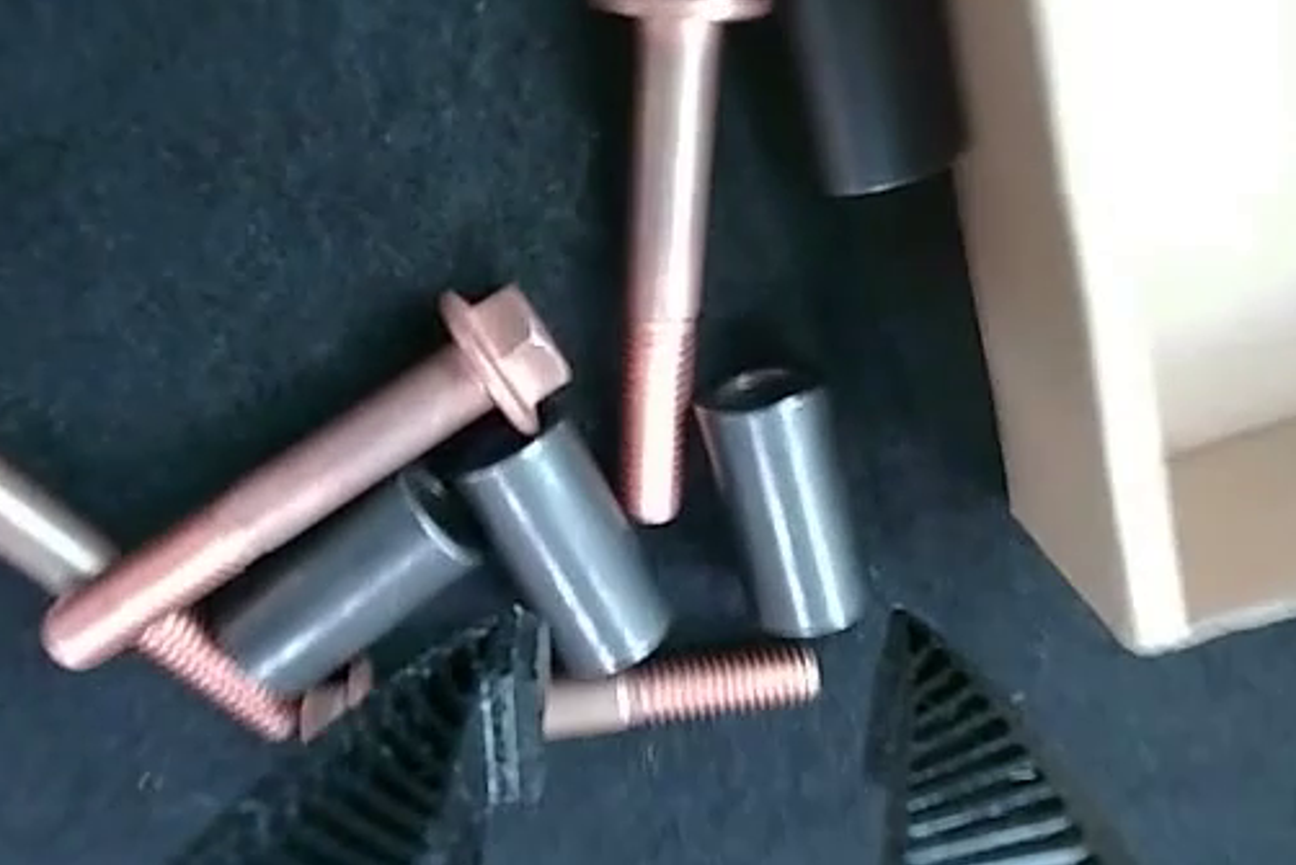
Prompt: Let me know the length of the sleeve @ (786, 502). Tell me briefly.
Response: End to end, the sleeve @ (786, 502) spans about 0.040 meters.

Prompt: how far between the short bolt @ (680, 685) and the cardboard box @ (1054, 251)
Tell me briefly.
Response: Going straight from the short bolt @ (680, 685) to the cardboard box @ (1054, 251) covers 0.087 meters.

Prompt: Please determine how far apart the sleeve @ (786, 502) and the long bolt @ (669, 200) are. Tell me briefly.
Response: A string stretched from the sleeve @ (786, 502) to the long bolt @ (669, 200) would measure 0.046 meters.

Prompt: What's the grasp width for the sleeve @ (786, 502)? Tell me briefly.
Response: The physical width of the sleeve @ (786, 502) comes out to 0.017 meters.

